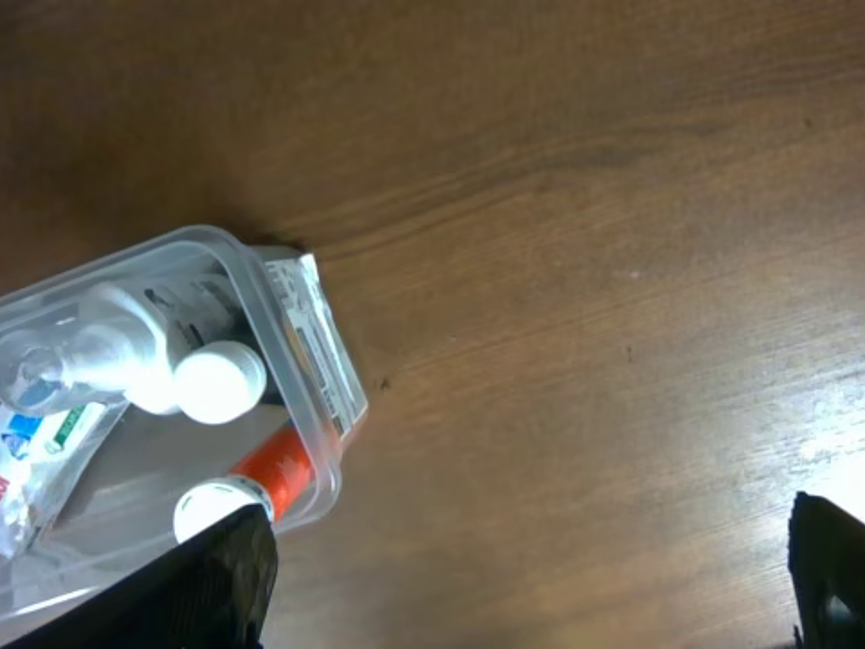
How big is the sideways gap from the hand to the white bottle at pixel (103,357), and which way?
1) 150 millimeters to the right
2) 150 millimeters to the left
2
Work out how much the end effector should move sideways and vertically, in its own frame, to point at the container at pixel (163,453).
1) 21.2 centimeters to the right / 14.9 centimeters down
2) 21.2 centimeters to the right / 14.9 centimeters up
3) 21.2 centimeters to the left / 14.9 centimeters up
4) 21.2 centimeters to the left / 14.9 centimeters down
4
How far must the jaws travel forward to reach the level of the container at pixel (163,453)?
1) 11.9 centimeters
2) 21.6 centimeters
2
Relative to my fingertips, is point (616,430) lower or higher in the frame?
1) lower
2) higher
2
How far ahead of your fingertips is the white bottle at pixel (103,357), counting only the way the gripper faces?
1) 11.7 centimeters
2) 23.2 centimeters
1
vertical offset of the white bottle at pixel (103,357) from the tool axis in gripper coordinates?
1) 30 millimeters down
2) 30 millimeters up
1
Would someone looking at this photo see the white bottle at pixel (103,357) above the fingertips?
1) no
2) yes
2
